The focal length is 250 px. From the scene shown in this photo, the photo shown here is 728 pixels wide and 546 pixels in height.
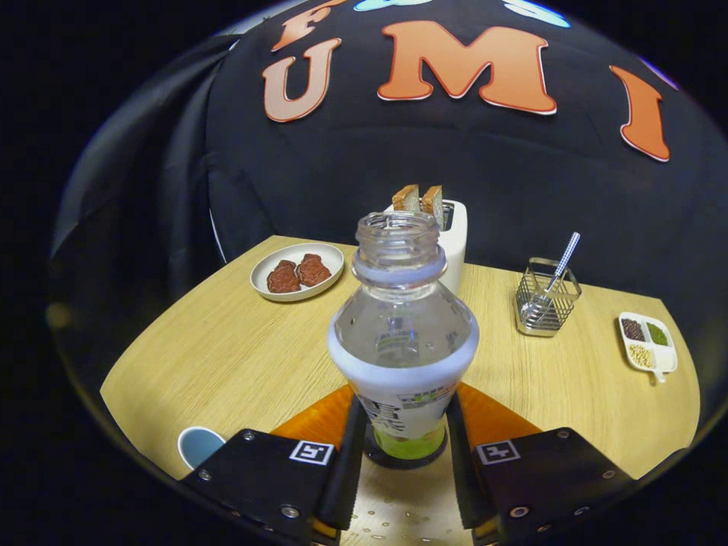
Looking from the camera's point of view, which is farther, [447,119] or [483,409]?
[447,119]

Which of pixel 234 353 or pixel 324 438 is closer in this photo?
pixel 324 438

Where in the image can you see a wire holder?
(546, 299)

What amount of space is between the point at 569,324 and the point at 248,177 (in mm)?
993

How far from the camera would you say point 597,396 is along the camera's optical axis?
16.4 cm

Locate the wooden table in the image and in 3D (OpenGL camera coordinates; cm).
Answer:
(234, 356), at (-20.3, -13.8, -32.2)

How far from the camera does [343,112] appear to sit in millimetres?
451

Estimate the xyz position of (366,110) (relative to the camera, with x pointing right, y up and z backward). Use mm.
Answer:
(-15, 397, -423)

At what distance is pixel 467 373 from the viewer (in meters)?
0.259

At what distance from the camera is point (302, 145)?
56.1 cm

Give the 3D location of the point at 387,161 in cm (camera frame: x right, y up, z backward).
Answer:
(4.1, 26.9, -47.6)

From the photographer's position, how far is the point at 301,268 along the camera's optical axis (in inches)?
19.36

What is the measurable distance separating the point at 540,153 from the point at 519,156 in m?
0.041

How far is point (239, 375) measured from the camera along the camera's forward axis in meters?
0.288

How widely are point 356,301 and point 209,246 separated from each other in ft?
3.668

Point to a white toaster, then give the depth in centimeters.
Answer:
(453,242), 24.2 centimeters

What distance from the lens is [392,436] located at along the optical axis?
0.388ft

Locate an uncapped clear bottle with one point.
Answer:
(403,340)

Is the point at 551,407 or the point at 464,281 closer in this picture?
the point at 551,407

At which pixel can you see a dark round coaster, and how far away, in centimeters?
(396, 463), 16.2 centimeters

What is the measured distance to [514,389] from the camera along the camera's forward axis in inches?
8.71

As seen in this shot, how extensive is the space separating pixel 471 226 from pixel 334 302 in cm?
31.8

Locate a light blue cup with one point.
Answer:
[199, 444]
